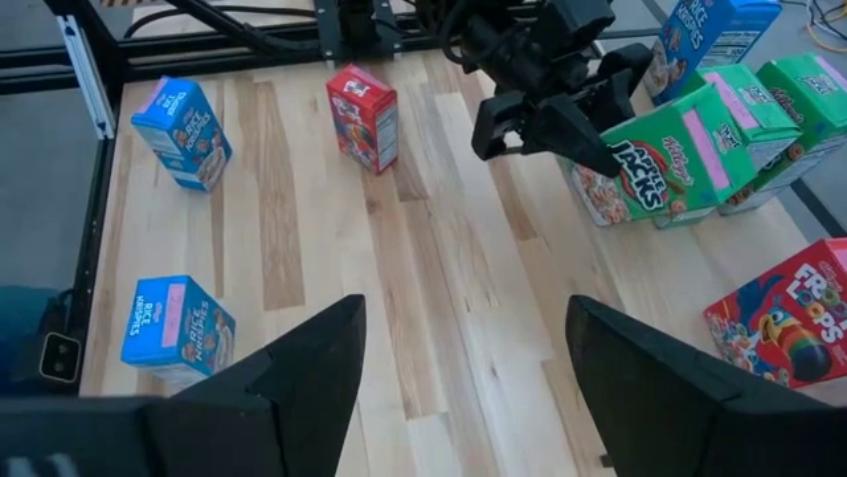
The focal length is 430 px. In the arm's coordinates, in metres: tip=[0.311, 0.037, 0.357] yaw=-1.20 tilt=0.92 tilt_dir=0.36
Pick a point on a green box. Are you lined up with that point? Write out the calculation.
Green box: pixel (801, 80)
Going straight down, the gripper lands at: (435, 459)
Error right in the picture: about 0.264 m
Error up in the picture: about 0.224 m
Picture right, in the arm's axes = (cos(yaw), sin(yaw)) = (cos(-1.20), sin(-1.20)) = (0.362, -0.932)
Picture up, in the arm's axes = (-sin(yaw), cos(yaw)) = (0.932, 0.362)
Move = error right * picture right + error up * picture up = 0.264 * (0.362, -0.932) + 0.224 * (0.932, 0.362) = (0.304, -0.165) m
Target = tip + move = (0.311, 0.037) + (0.304, -0.165) = (0.615, -0.128) m
Length of the move = sqrt(0.304^2 + (-0.165)^2) = 0.346 m
Lined up (within 0.02 m)? 0.346 >= 0.02, so no
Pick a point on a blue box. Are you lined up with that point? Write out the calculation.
Blue box: pixel (712, 28)
Going straight down, the gripper lands at: (435, 459)
Error right in the picture: about 0.243 m
Error up in the picture: about 0.319 m
Picture right, in the arm's axes = (cos(yaw), sin(yaw)) = (cos(-1.20), sin(-1.20)) = (0.362, -0.932)
Picture up, in the arm's axes = (-sin(yaw), cos(yaw)) = (0.932, 0.362)
Move = error right * picture right + error up * picture up = 0.243 * (0.362, -0.932) + 0.319 * (0.932, 0.362) = (0.385, -0.111) m
Target = tip + move = (0.311, 0.037) + (0.385, -0.111) = (0.696, -0.074) m
Length of the move = sqrt(0.385^2 + (-0.111)^2) = 0.401 m
Lined up (within 0.02 m)? 0.401 >= 0.02, so no
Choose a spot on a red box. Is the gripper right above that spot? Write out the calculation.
Red box: pixel (363, 100)
Going straight down, the gripper lands at: (435, 459)
Error right in the picture: about -0.083 m
Error up in the picture: about 0.352 m
Picture right, in the arm's axes = (cos(yaw), sin(yaw)) = (cos(-1.20), sin(-1.20)) = (0.362, -0.932)
Picture up, in the arm's axes = (-sin(yaw), cos(yaw)) = (0.932, 0.362)
Move = error right * picture right + error up * picture up = -0.083 * (0.362, -0.932) + 0.352 * (0.932, 0.362) = (0.298, 0.205) m
Target = tip + move = (0.311, 0.037) + (0.298, 0.205) = (0.609, 0.242) m
Length of the move = sqrt(0.298^2 + 0.205^2) = 0.362 m
Lined up (within 0.02 m)? 0.362 >= 0.02, so no
